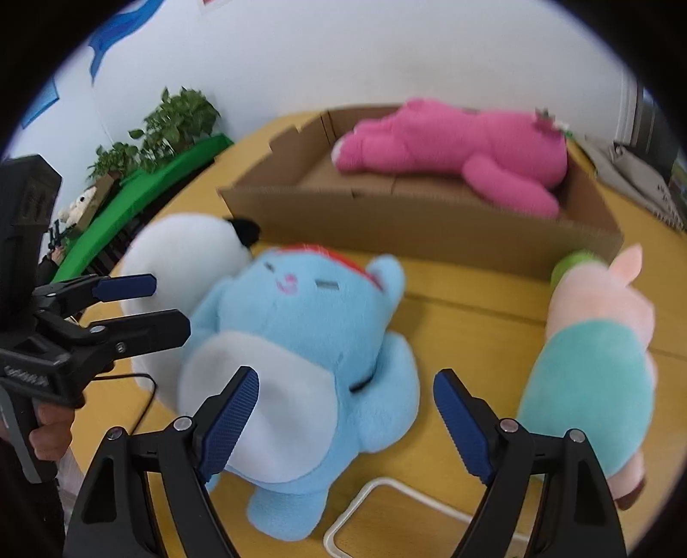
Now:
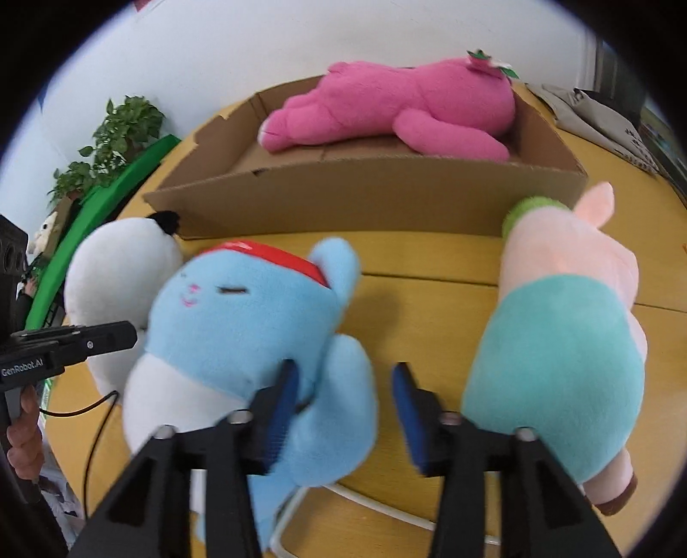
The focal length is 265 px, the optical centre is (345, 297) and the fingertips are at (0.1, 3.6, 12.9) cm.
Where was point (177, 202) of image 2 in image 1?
[258, 206]
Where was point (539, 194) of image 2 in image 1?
[585, 249]
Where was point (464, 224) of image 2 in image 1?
[516, 267]
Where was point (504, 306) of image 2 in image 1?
[556, 340]
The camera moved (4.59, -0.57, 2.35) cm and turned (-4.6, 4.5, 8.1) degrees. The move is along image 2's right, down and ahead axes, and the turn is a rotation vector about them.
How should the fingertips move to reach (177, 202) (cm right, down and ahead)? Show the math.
In image 1: (258, 206)
Lens distortion: too large to triangulate
Depth ≈ 22.1 cm
Right of the camera ≈ -17.3 cm
Down from the camera ≈ -9.9 cm
From the fingertips = (right, down, depth) − fingertips = (-17.3, -9.9, 22.1) − (0.1, 3.6, 12.9) = (-17.4, -13.5, 9.2) cm
Would the fingertips close on that exact spot? no
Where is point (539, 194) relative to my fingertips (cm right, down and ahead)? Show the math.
In image 1: (585, 249)
Lens distortion: too large to triangulate
Depth ≈ 14.5 cm
Right of the camera ≈ 14.4 cm
Down from the camera ≈ -7.6 cm
From the fingertips = (right, down, depth) − fingertips = (14.4, -7.6, 14.5) − (0.1, 3.6, 12.9) = (14.3, -11.2, 1.6) cm
Would the fingertips close on that exact spot? no
